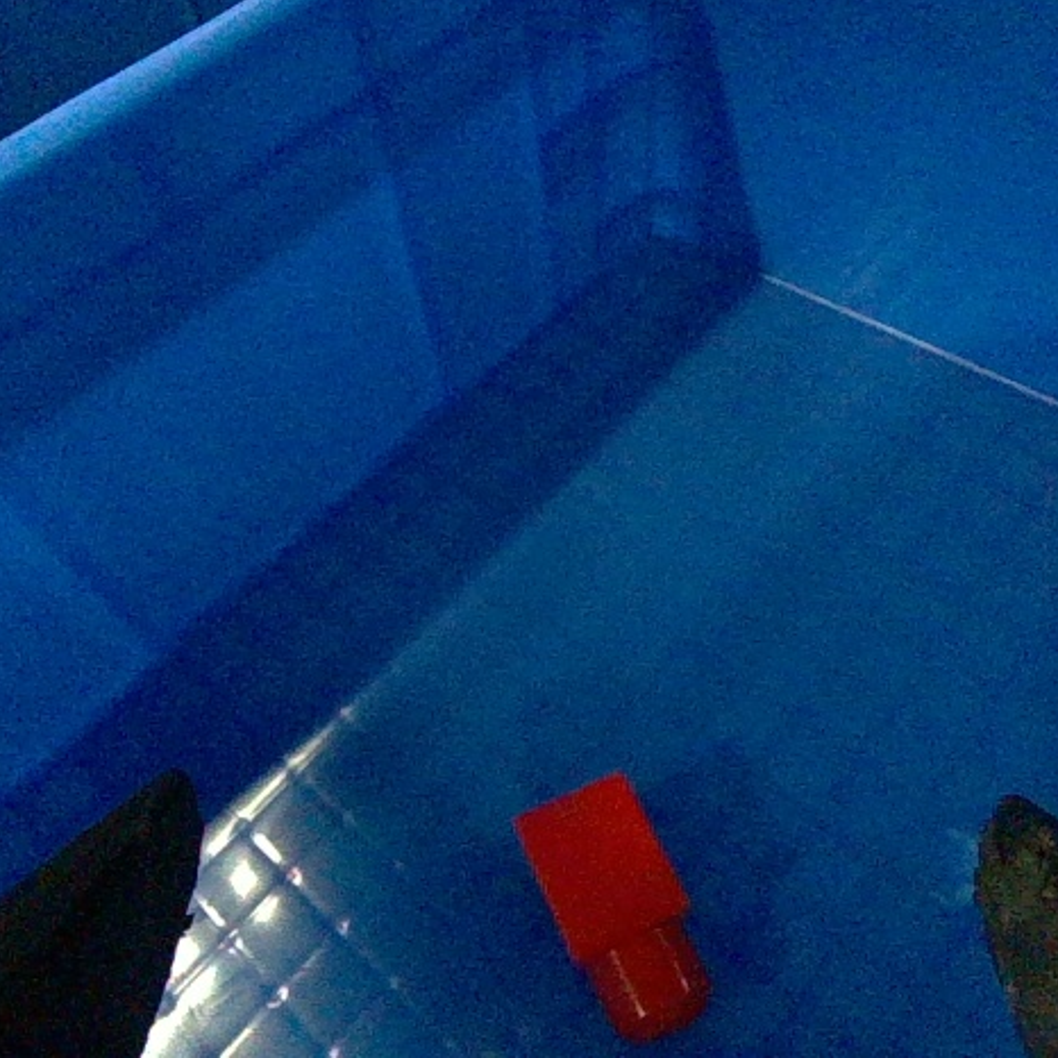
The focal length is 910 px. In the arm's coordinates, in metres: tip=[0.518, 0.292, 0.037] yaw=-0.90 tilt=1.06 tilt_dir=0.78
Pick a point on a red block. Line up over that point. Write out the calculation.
Red block: at (607, 900)
Spot straight below the gripper: (653, 908)
Error right in the image ≈ -0.010 m
Error up in the image ≈ 0.002 m
Image right, in the arm's axes = (cos(yaw), sin(yaw)) = (cos(-0.90), sin(-0.90)) = (0.622, -0.783)
Image up, in the arm's axes = (-sin(yaw), cos(yaw)) = (0.783, 0.622)
Move = error right * image right + error up * image up = -0.010 * (0.622, -0.783) + 0.002 * (0.783, 0.622) = (-0.005, 0.009) m
Goal = tip + move = (0.518, 0.292) + (-0.005, 0.009) = (0.513, 0.301) m
Distance to move = sqrt((-0.005)^2 + 0.009^2) = 0.010 m
Lined up before the move (within 0.02 m)? 0.010 < 0.02, so yes
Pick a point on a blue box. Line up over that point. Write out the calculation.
Blue box: at (105, 491)
Spot straight below the gripper: (653, 908)
Error right in the image ≈ -0.136 m
Error up in the image ≈ 0.102 m
Image right, in the arm's axes = (cos(yaw), sin(yaw)) = (cos(-0.90), sin(-0.90)) = (0.622, -0.783)
Image up, in the arm's axes = (-sin(yaw), cos(yaw)) = (0.783, 0.622)
Move = error right * image right + error up * image up = -0.136 * (0.622, -0.783) + 0.102 * (0.783, 0.622) = (-0.005, 0.170) m
Goal = tip + move = (0.518, 0.292) + (-0.005, 0.170) = (0.513, 0.462) m
Distance to move = sqrt((-0.005)^2 + 0.170^2) = 0.170 m
Lined up before the move (within 0.02 m)? 0.170 >= 0.02, so no
